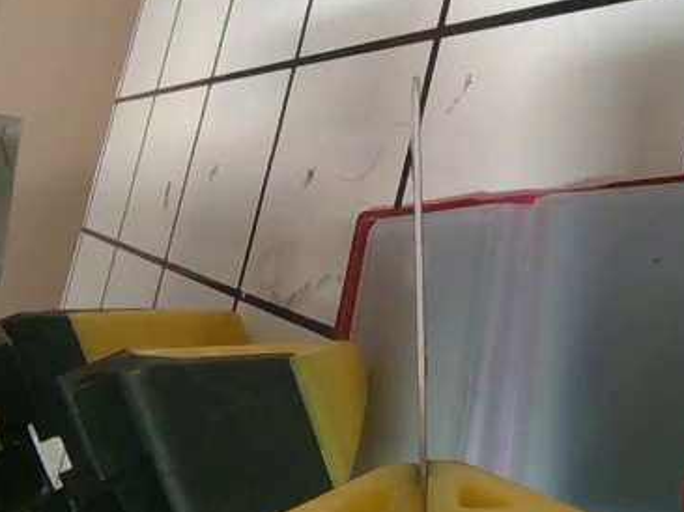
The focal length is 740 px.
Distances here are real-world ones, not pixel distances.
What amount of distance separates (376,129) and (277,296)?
0.08 m

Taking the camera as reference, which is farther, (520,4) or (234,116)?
(234,116)

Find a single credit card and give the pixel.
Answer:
[419, 283]

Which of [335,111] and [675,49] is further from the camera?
[335,111]

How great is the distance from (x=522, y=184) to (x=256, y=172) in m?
0.16

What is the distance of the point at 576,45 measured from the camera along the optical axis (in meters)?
0.18

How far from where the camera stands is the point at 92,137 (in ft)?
2.04

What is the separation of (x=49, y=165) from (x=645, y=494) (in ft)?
1.89

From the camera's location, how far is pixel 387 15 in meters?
0.26

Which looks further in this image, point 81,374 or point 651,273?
point 81,374

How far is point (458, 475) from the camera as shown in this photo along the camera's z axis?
3.33 inches

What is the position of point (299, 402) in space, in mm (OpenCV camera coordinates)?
(-9, 34, 172)

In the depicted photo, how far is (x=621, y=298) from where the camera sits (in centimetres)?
14.4

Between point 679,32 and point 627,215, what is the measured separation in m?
0.04

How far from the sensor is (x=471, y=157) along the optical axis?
0.20m

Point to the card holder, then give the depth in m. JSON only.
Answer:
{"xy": [662, 322], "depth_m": 0.135}

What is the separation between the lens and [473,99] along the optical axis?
20.5 centimetres

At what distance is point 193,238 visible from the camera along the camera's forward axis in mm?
370

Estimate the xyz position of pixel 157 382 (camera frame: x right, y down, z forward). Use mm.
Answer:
(-37, 26, 156)
